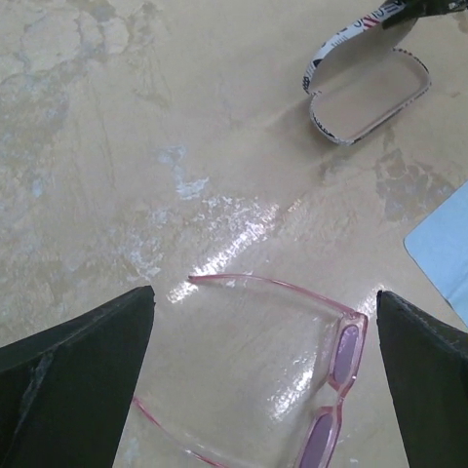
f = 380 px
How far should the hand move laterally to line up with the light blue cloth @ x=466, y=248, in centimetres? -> From here, 21.3 cm to the right.
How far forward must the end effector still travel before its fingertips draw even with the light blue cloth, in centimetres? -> Roughly 19.1 cm ahead of the tips.
